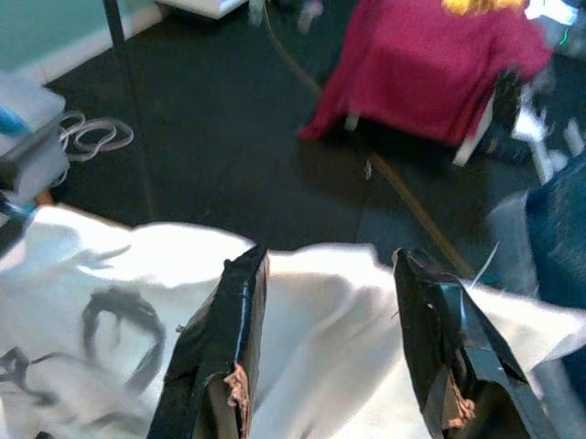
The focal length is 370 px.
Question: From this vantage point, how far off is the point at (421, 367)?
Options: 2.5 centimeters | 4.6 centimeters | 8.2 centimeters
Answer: 8.2 centimeters

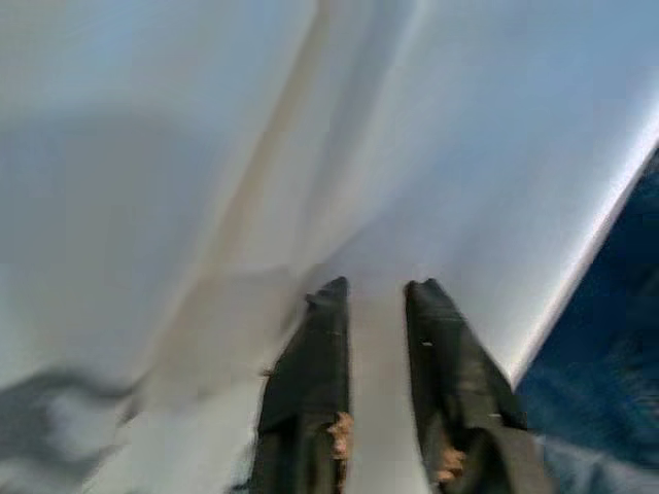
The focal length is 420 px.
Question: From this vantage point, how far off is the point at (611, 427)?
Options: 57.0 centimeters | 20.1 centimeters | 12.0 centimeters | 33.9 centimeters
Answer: 33.9 centimeters

